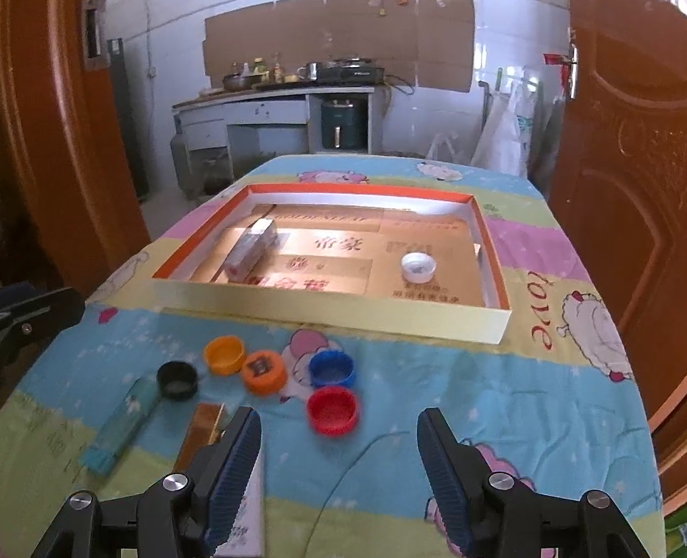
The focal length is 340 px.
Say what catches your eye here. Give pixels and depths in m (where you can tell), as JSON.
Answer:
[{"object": "red cap", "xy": [333, 411], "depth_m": 0.194}, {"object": "desk", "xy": [515, 417], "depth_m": 0.186}, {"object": "pale flat packet", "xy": [246, 516]}, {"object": "blue cap", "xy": [331, 368], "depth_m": 0.219}, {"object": "shallow cardboard tray", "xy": [338, 317], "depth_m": 0.255}, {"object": "brown box", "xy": [200, 433], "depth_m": 0.169}]

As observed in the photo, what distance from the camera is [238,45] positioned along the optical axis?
75.17 inches

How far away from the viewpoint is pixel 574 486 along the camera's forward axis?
14.1cm

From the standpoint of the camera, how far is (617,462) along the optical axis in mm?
147

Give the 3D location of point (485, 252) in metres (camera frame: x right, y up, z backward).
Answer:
(0.139, 0.029, -0.317)

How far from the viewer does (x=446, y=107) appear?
6.066 feet

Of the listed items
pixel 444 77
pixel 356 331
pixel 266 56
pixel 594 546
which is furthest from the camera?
pixel 266 56

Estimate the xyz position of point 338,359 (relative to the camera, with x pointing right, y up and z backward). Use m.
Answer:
(-0.003, -0.052, -0.220)

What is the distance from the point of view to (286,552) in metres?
0.127

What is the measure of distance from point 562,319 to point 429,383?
0.503 ft

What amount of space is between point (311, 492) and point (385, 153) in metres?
2.081

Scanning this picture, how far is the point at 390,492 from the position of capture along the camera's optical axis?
0.504 feet

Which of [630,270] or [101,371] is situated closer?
[101,371]

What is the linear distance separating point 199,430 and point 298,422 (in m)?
0.061

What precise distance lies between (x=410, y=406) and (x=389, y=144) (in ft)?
6.811

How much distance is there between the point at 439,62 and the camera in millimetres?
1736

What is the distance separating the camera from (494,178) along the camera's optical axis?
1.944 ft

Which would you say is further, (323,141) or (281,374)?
(323,141)
